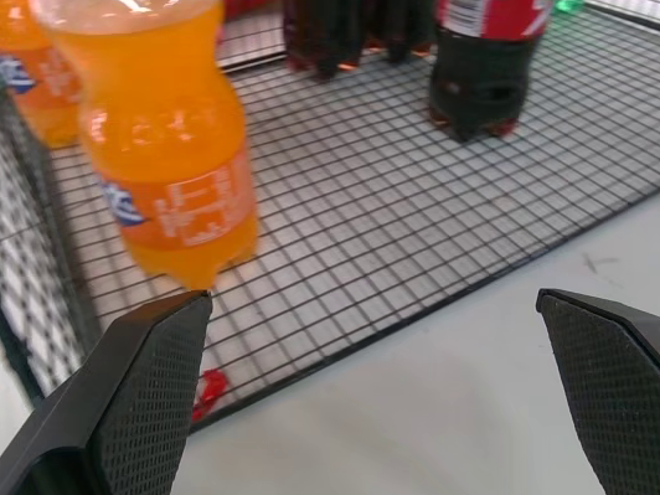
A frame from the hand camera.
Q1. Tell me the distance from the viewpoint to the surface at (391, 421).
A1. 17.9 cm.

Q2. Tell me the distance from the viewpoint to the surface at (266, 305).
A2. 22.2 cm.

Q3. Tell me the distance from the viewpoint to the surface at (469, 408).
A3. 18.1 cm.

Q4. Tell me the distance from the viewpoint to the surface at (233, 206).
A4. 20.4 cm.

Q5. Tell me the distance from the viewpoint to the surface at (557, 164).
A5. 28.4 cm.

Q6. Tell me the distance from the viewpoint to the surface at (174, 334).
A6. 8.3 cm.

